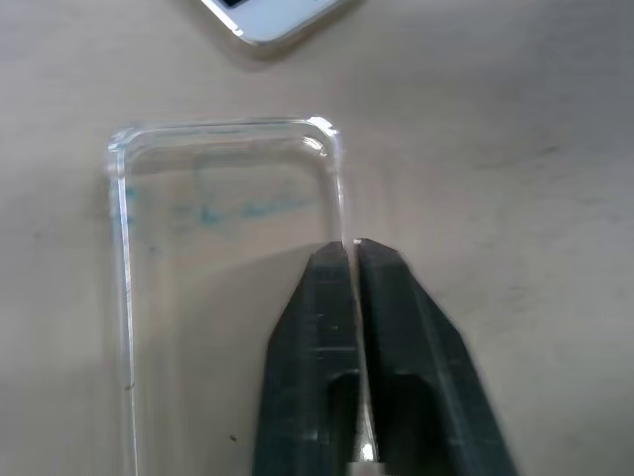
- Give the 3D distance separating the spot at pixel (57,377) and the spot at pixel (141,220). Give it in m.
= 0.039
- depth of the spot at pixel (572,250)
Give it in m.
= 0.104
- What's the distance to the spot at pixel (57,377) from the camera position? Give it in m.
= 0.084
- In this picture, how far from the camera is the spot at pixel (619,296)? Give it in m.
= 0.102
